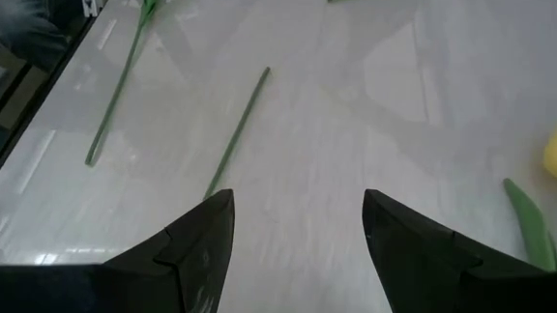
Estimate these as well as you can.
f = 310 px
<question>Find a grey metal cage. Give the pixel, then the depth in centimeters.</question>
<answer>Not in this picture</answer>
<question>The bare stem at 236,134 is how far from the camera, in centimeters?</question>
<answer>Around 25.8 centimeters</answer>
